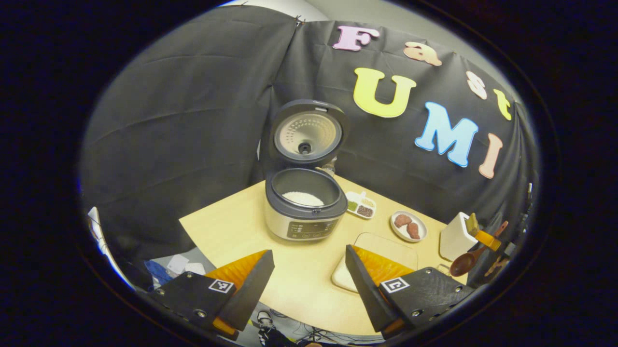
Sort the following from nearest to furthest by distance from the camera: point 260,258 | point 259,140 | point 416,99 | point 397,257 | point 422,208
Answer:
1. point 260,258
2. point 397,257
3. point 416,99
4. point 422,208
5. point 259,140

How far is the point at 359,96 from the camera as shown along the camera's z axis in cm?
71.7

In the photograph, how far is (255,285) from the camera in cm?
8.1

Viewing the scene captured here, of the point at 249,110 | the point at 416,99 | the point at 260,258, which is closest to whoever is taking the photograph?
the point at 260,258

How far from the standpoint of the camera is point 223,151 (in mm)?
846

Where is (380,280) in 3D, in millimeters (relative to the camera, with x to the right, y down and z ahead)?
(48, 79, 73)

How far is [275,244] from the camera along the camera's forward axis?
41.8 centimetres

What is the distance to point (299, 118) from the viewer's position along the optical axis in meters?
0.40

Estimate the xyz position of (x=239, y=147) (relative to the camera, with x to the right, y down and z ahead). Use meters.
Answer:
(-0.465, -0.222, 0.933)

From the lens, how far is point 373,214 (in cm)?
60.8

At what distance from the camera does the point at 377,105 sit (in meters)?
0.69

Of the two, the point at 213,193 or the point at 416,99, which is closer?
the point at 416,99

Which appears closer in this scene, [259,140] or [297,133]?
[297,133]

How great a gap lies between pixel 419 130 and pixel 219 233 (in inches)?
40.64

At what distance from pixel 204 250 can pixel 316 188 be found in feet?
1.47

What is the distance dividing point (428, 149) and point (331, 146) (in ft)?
1.94

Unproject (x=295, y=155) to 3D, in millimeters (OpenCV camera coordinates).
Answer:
(-49, -84, 517)

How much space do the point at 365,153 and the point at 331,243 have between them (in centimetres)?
60.0

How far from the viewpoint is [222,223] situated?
1.449ft

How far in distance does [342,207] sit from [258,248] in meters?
0.28

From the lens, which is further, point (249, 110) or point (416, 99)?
point (249, 110)

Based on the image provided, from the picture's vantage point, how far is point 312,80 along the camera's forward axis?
801 millimetres

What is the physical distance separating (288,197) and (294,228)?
0.567ft
